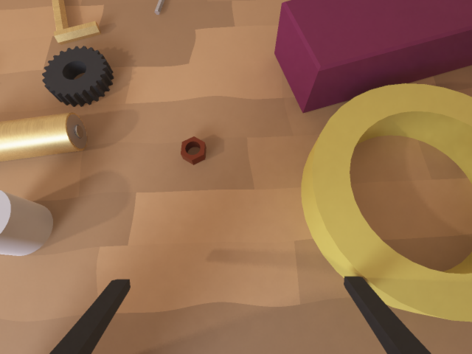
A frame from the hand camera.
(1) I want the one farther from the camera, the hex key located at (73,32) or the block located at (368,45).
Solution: the hex key
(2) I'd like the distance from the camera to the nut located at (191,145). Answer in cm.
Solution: 15.1 centimeters
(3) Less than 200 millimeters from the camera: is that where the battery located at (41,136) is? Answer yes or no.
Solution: yes
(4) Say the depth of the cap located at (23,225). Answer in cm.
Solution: 12.0 centimeters
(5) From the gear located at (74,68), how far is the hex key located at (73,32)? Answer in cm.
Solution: 3.0 centimeters
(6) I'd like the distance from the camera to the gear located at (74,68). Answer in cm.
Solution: 16.9 centimeters
